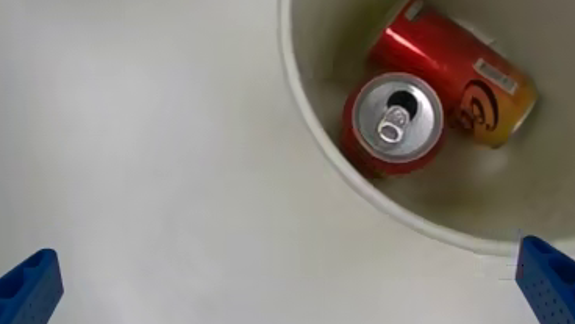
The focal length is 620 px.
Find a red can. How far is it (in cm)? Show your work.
Location: (438, 110)
Opposite edges: (342, 124), (444, 124)
Apparent size = 444 − 342 = 102 px
True size ≈ 6.0 cm
Depth = focal length × true size ÷ apparent size = 620 × 6.0 ÷ 102 = 36.5 cm
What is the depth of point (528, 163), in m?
0.423
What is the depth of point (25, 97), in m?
0.523
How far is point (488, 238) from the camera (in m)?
0.262
